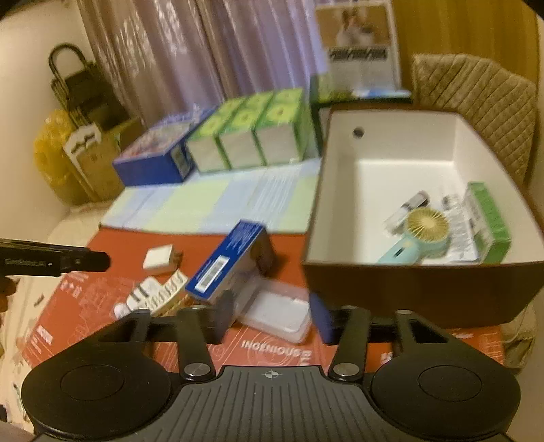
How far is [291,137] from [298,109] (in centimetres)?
8.5

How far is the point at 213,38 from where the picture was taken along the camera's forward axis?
1116 millimetres

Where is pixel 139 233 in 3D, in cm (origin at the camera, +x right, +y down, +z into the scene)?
(-27.5, -0.6, 48.6)

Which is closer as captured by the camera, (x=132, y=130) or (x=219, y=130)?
(x=219, y=130)

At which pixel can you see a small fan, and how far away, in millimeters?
(418,236), 273 millimeters

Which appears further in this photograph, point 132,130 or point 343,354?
point 132,130

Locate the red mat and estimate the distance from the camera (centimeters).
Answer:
(85, 292), 39.6 centimeters

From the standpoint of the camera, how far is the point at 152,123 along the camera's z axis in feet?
5.590

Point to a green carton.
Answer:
[489,217]

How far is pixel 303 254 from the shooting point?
0.633ft

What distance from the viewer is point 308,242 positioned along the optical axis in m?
0.203

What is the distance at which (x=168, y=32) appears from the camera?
1.138 metres

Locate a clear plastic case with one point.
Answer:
(279,310)

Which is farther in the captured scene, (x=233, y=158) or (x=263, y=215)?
(x=233, y=158)

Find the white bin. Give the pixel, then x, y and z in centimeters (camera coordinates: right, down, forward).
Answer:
[390, 163], at (22.9, -13.8, 43.7)

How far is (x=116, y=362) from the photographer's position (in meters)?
0.052

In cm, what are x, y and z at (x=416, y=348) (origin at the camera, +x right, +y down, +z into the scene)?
(4.3, 3.3, 6.1)

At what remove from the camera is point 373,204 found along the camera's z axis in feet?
1.233

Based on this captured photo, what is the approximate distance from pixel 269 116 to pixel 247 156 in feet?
0.320

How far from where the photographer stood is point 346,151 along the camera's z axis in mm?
458

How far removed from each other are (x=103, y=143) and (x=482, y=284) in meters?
1.486

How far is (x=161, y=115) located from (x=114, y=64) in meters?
0.630

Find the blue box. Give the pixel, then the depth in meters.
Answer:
(225, 260), 0.284 meters
